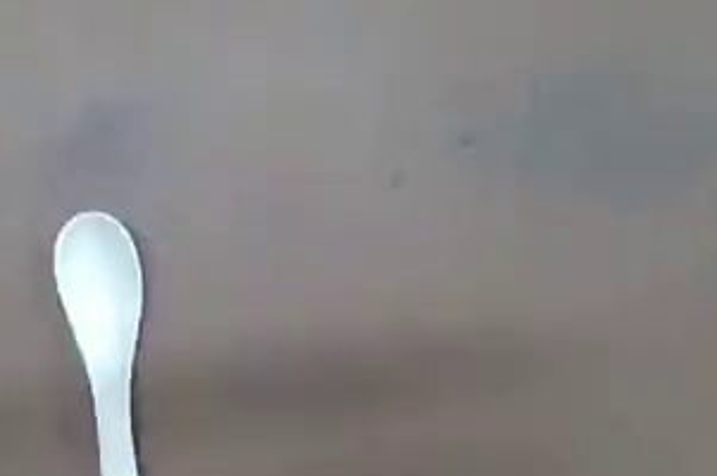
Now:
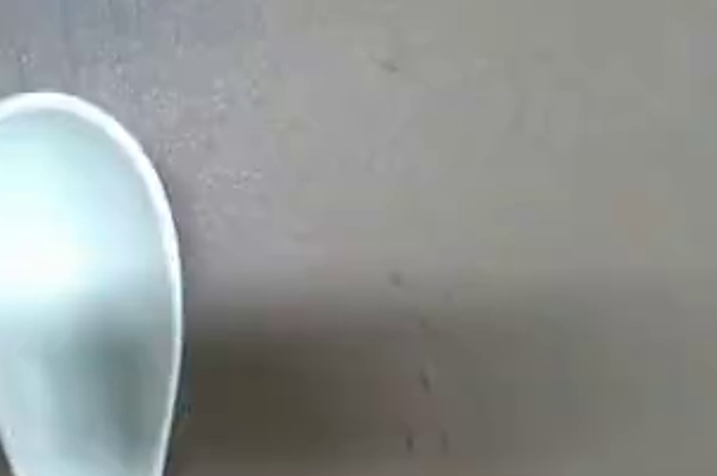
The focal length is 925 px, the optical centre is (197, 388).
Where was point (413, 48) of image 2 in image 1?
[229, 188]
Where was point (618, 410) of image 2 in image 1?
[313, 325]
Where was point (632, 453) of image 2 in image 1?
[320, 342]
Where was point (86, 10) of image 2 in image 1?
[107, 175]
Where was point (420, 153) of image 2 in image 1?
[233, 227]
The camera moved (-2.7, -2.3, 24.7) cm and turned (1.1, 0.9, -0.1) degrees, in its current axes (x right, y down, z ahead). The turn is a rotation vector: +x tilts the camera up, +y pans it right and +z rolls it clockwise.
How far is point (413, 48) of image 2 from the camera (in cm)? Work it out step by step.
Same point in image 1: (229, 188)
Lens distortion: small
Corrected for the turn = (229, 188) rotated by (-1.1, -0.9, 0.1) degrees = (215, 207)
Parallax in x = 215 - 413 = -198 px
Pixels from centre = 215 - 197 = 18 px
Depth = (focal length * move right - pixels from centre * move ahead) / parallax = (925 * (-2.7) - 18 * 24.7) / (-198) = (-2497.5 - 444.6) / (-198) = -2942.1 / (-198) = 14.9 cm
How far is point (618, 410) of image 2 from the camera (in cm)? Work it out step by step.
Same point in image 1: (313, 325)
Lens distortion: small
Corrected for the turn = (313, 325) rotated by (-1.1, -0.9, 0.1) degrees = (298, 343)
Parallax in x = 298 - 618 = -320 px
Pixels from centre = 298 - 197 = 101 px
Depth = (focal length * move right - pixels from centre * move ahead) / parallax = (925 * (-2.7) - 101 * 24.7) / (-320) = (-2497.5 - 2494.7) / (-320) = -4992.2 / (-320) = 15.6 cm
